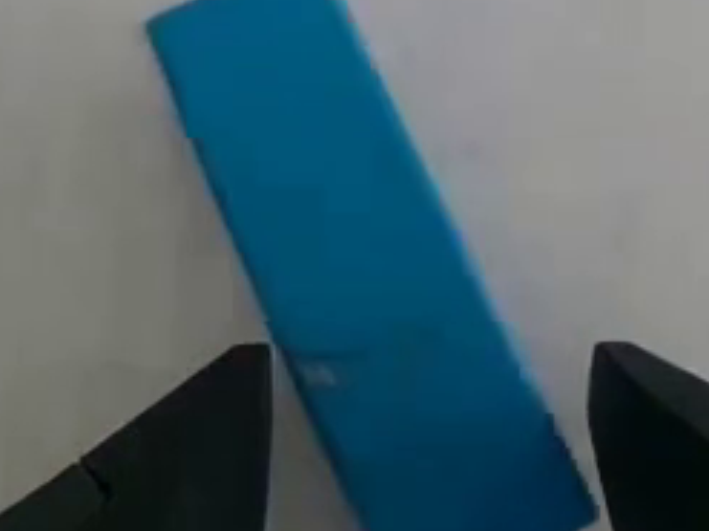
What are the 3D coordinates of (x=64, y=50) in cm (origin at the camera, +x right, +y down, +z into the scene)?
(-3.7, -2.8, 12.1)

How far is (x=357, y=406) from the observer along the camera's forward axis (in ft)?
0.299

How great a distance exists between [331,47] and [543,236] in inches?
1.44

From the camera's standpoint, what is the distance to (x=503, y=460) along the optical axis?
9.0cm

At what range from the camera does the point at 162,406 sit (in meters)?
0.088

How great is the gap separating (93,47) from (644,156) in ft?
0.234

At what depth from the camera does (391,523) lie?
0.090 m

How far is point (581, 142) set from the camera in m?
0.115

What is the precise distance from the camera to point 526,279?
112 mm

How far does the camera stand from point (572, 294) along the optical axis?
0.111 meters

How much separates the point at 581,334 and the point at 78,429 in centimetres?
6.0

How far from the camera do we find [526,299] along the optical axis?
112mm

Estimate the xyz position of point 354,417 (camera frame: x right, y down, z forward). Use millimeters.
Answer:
(0, 15, 91)

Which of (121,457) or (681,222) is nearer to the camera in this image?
(121,457)

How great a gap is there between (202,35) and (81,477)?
0.047 m

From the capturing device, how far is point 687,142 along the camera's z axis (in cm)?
11.5

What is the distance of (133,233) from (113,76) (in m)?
0.021

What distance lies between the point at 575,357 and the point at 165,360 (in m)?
0.049

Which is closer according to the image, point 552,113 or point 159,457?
point 159,457

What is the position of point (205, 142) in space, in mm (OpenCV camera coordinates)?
(-15, -13, 95)

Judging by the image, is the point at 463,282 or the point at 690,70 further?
the point at 690,70
